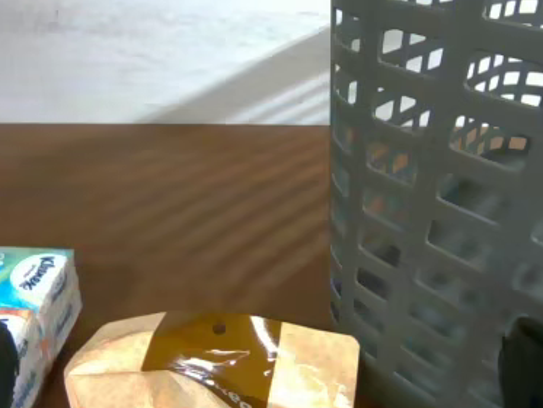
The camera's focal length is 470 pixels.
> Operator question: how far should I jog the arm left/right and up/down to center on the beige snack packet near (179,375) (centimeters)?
Left 4.5 cm, down 11.4 cm.
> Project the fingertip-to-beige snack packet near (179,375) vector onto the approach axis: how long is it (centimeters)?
9.4 cm.
